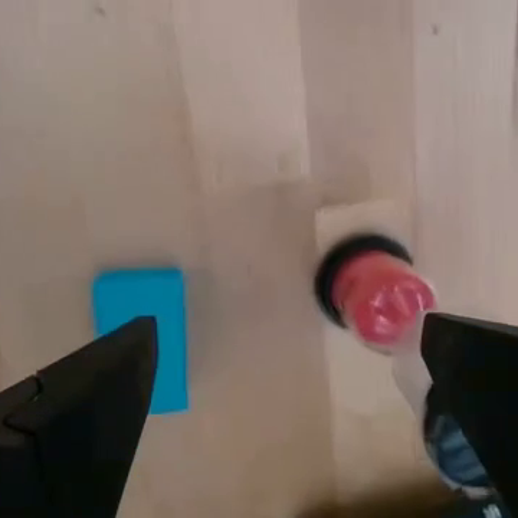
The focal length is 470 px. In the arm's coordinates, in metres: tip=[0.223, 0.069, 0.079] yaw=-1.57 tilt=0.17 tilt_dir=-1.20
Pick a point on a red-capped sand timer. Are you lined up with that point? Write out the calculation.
Red-capped sand timer: at (376, 300)
Spot straight below the gripper: (243, 236)
Error right in the image ≈ 0.046 m
Error up in the image ≈ -0.018 m
Image right, in the arm's axes = (cos(yaw), sin(yaw)) = (cos(-1.57), sin(-1.57)) = (0.001, -1.000)
Image up, in the arm's axes = (-sin(yaw), cos(yaw)) = (1.000, 0.001)
Move = error right * image right + error up * image up = 0.046 * (0.001, -1.000) + (-0.018) * (1.000, 0.001) = (-0.018, -0.046) m
New position = tip + move = (0.223, 0.069) + (-0.018, -0.046) = (0.205, 0.023) m
Length of the move = sqrt((-0.018)^2 + (-0.046)^2) = 0.049 m
Lined up (within 0.02 m)? 0.049 >= 0.02, so no
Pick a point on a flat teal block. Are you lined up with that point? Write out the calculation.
Flat teal block: at (170, 338)
Spot straight below the gripper: (243, 236)
Error right in the image ≈ -0.032 m
Error up in the image ≈ -0.037 m
Image right, in the arm's axes = (cos(yaw), sin(yaw)) = (cos(-1.57), sin(-1.57)) = (0.001, -1.000)
Image up, in the arm's axes = (-sin(yaw), cos(yaw)) = (1.000, 0.001)
Move = error right * image right + error up * image up = -0.032 * (0.001, -1.000) + (-0.037) * (1.000, 0.001) = (-0.037, 0.032) m
New position = tip + move = (0.223, 0.069) + (-0.037, 0.032) = (0.186, 0.101) m
Length of the move = sqrt((-0.037)^2 + 0.032^2) = 0.049 m
Lined up (within 0.02 m)? 0.049 >= 0.02, so no
